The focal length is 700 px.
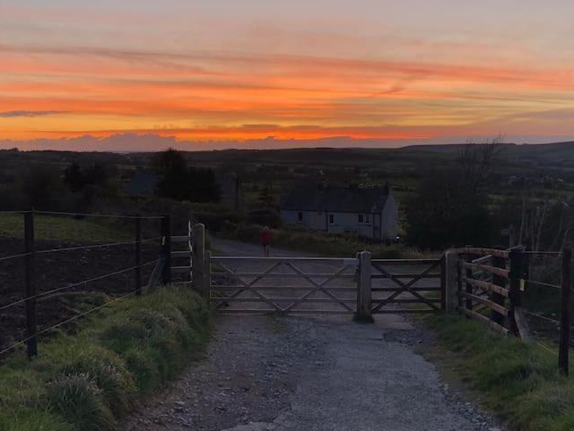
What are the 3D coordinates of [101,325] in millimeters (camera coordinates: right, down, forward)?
(-2399, 1422, 9217)

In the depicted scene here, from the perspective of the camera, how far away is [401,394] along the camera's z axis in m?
8.22

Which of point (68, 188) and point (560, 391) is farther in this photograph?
point (68, 188)

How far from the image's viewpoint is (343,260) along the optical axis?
14.6 metres

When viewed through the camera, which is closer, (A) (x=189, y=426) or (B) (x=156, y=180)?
(A) (x=189, y=426)

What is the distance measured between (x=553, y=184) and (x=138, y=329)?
145 ft

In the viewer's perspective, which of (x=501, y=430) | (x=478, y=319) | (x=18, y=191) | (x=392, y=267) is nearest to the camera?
(x=501, y=430)

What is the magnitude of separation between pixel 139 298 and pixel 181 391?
358 centimetres

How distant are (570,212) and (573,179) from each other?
19.6m

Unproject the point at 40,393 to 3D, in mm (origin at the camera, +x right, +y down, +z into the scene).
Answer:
(-2093, 1506, 6078)

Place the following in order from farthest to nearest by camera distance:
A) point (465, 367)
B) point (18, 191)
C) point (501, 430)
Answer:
point (18, 191), point (465, 367), point (501, 430)

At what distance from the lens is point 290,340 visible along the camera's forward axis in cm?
1173

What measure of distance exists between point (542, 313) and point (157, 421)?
16.4 metres

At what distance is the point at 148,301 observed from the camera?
11124 mm

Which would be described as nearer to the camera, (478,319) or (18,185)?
(478,319)

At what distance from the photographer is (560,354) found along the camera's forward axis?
816 centimetres

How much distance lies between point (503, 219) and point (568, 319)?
33326mm

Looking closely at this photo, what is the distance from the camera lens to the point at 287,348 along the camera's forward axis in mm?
10946

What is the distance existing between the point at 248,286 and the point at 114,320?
5487 mm

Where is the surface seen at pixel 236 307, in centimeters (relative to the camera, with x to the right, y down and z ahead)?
(-111, 202, 1548)

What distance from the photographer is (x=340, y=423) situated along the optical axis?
7.07 m

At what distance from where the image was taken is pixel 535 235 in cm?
3294

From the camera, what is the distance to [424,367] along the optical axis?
9.88 m
